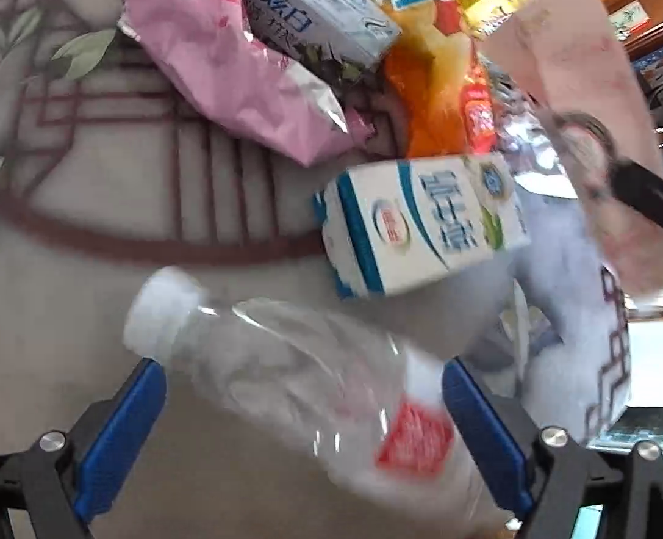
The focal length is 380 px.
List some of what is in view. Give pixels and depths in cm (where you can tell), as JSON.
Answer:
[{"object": "table", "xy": [3, 218], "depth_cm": 11.0}, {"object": "clear bottle", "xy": [308, 383]}, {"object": "milk carton", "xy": [421, 221], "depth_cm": 15.6}]

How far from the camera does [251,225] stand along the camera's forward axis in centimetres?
16.2

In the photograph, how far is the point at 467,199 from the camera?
0.172m

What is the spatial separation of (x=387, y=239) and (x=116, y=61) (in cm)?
15.4

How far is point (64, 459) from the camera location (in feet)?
0.191

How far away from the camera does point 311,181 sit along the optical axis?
0.179m

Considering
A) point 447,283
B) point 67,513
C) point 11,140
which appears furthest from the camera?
point 447,283

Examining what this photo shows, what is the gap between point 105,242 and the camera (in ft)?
0.431

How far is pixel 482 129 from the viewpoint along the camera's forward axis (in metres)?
0.198

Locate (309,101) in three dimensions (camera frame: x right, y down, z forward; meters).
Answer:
(-0.008, -0.068, 0.142)

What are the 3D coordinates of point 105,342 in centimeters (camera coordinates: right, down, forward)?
(-8.8, 2.9, 12.6)

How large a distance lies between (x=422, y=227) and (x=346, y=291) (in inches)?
1.75

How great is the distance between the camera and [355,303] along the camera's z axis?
7.13 inches

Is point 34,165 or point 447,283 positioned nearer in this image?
point 34,165

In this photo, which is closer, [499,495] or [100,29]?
[499,495]

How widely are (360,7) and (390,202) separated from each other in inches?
3.95

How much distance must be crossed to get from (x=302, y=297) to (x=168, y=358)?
0.065 m

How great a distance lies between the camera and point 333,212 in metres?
0.159
